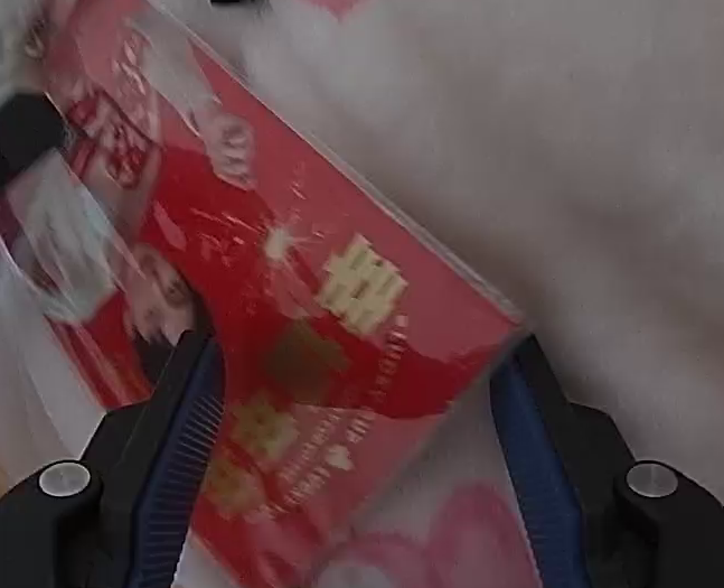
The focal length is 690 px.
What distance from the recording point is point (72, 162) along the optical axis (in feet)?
0.503

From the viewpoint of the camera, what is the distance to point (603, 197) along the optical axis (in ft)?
0.330

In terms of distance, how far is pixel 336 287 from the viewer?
121 millimetres

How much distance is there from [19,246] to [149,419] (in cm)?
9.7

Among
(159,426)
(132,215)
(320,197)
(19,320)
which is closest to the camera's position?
(159,426)

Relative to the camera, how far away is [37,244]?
0.162 metres

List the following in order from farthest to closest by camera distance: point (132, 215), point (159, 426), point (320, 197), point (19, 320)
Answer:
point (19, 320) > point (132, 215) > point (320, 197) > point (159, 426)

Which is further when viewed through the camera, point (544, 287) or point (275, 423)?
point (275, 423)

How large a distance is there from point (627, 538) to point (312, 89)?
0.303 feet

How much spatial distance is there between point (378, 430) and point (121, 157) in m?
0.082

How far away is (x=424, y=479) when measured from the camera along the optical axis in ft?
0.405

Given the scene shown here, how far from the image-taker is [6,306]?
0.185m

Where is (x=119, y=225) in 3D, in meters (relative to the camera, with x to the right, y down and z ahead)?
(-0.054, -0.014, 0.148)

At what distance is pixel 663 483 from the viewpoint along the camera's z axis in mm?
79

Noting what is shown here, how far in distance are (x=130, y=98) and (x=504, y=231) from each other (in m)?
0.087

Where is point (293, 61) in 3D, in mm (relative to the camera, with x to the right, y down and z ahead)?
(-13, -44, 124)

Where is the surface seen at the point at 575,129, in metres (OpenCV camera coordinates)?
(0.033, -0.025, 0.101)

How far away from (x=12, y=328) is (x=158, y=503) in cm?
12.8

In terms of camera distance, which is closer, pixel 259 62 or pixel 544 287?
pixel 544 287

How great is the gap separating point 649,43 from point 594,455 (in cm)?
6.0

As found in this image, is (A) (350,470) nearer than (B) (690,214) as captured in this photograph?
No

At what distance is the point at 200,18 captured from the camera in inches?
5.26

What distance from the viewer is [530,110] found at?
0.341 ft
